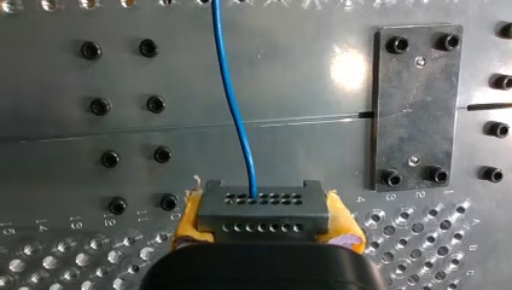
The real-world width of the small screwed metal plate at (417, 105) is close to 5.2cm.
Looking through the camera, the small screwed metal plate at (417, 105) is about 22.0cm away.
